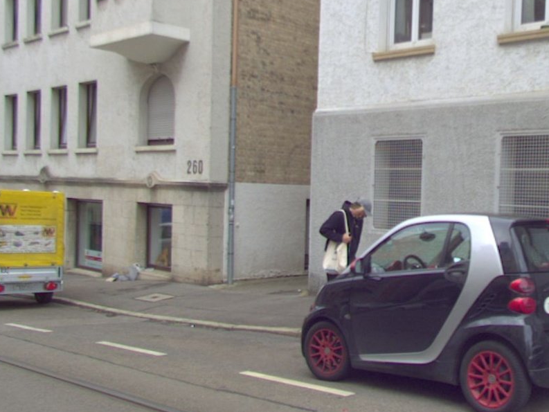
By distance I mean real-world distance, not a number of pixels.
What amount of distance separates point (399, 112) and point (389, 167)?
39.4 inches

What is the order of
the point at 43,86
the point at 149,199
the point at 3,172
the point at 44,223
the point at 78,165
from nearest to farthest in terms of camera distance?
1. the point at 44,223
2. the point at 149,199
3. the point at 78,165
4. the point at 43,86
5. the point at 3,172

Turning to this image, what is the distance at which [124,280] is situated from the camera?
17.1 meters

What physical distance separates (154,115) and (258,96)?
2.86m

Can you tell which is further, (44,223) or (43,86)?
(43,86)

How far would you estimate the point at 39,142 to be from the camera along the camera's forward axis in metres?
21.1

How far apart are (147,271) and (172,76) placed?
14.7 ft

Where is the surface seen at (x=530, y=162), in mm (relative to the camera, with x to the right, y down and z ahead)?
(3507, -588, 9080)

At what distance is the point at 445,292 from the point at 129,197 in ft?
42.3

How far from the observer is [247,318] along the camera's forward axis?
10.9 meters

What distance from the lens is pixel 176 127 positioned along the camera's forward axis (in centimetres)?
1565

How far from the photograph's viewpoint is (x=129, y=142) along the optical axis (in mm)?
17287

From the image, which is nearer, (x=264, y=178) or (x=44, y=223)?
(x=44, y=223)

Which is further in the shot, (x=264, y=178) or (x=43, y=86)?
(x=43, y=86)

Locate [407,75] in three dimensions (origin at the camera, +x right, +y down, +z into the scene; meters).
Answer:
(2.07, -1.99, 10.59)

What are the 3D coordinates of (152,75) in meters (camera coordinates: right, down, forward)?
(-2.71, -2.89, 16.47)

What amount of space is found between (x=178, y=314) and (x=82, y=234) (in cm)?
891

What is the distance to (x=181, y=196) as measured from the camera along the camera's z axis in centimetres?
1557

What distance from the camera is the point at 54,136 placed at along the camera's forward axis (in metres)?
20.8

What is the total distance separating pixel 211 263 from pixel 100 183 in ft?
16.0

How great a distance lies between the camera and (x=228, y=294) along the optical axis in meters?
13.9

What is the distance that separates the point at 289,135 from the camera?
16105 mm

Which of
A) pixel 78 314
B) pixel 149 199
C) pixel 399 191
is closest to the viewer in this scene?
pixel 399 191
